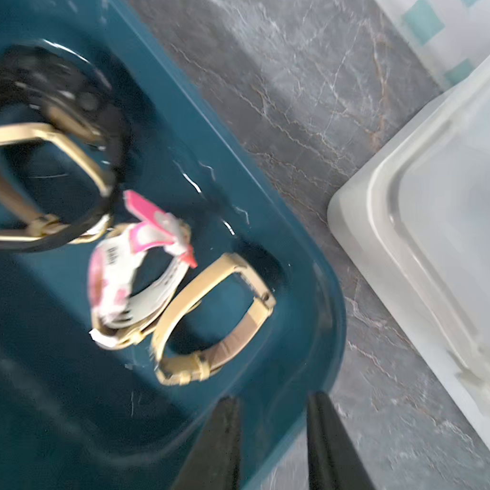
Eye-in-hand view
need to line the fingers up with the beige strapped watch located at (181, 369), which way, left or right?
left
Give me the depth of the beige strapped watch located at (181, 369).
about 178mm
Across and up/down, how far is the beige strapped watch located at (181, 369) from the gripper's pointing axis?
51mm to the left; 51mm down
